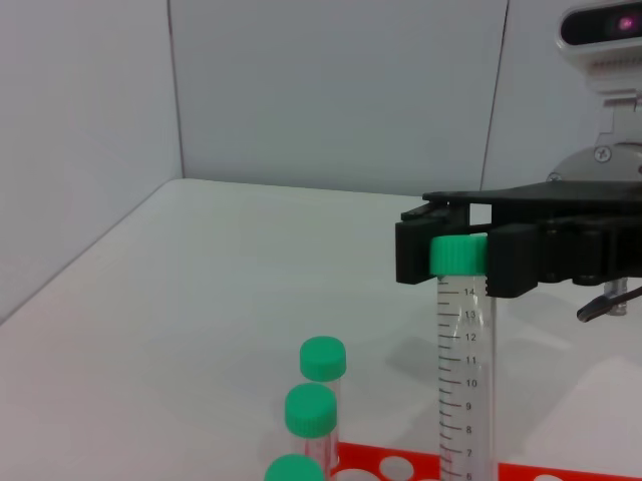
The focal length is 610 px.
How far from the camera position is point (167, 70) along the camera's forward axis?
2.370 ft

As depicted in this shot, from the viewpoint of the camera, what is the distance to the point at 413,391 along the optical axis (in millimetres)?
430

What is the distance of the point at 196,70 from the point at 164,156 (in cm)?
11.1

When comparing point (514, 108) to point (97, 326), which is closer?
point (97, 326)

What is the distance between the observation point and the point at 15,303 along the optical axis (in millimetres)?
504

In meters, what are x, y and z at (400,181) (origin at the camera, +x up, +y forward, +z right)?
(0.077, 0.768, 0.109)

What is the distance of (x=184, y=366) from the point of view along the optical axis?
44.6 centimetres

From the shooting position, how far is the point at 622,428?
15.90 inches

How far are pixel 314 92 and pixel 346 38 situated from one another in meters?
0.07

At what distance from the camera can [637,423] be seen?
0.41 meters

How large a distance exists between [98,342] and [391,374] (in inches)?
8.76

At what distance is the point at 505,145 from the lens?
28.86 inches

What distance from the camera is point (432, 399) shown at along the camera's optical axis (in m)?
0.42

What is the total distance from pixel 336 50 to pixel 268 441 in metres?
0.48

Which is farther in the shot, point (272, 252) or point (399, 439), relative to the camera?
point (272, 252)

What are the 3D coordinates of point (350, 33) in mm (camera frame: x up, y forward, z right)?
(238, 697, 41)

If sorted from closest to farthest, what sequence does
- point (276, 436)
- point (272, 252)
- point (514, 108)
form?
point (276, 436) → point (272, 252) → point (514, 108)

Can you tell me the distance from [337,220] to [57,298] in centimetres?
30.2

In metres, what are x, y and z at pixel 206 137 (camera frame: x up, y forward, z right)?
(0.134, 0.774, -0.137)

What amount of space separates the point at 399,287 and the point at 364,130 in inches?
10.18

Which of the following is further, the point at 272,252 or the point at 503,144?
the point at 503,144

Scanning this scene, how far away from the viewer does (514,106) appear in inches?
28.02

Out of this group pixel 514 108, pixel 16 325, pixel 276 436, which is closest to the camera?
pixel 276 436
